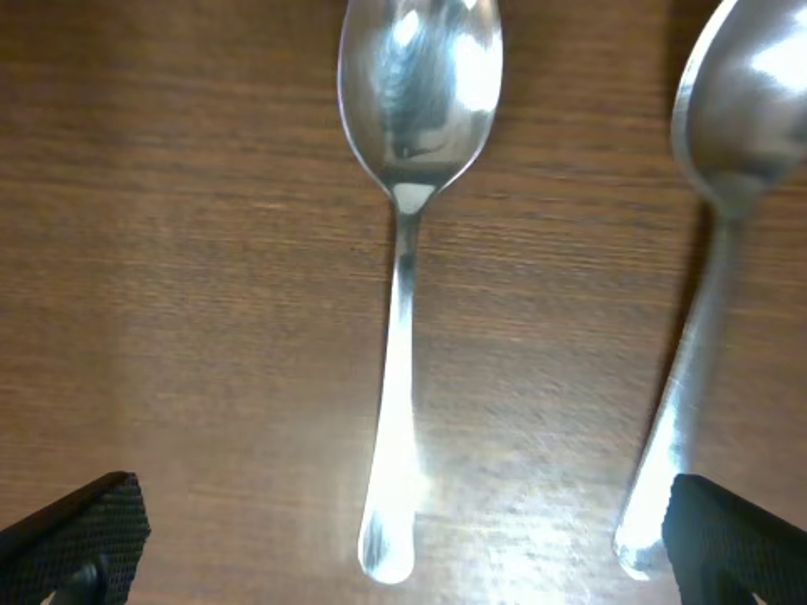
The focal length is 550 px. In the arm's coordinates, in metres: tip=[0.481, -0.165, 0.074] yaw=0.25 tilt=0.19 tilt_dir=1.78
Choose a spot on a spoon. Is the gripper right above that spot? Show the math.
Spoon: pixel (785, 52)
Spot straight below the gripper: (398, 356)
Offset right in the image ≈ 0.090 m
Offset up in the image ≈ 0.083 m
Image right, in the arm's axes = (cos(yaw), sin(yaw)) = (cos(0.25), sin(0.25)) = (0.969, 0.247)
Image up, in the arm's axes = (-sin(yaw), cos(yaw)) = (-0.247, 0.969)
Move = offset right × image right + offset up × image up = 0.090 × (0.969, 0.247) + 0.083 × (-0.247, 0.969) = (0.067, 0.103) m
New position = tip + move = (0.481, -0.165) + (0.067, 0.103) = (0.548, -0.062) m
Length of the move = √(0.067² + 0.103²) = 0.123 m
Lined up (within 0.02 m)? 0.123 ≥ 0.02, so no
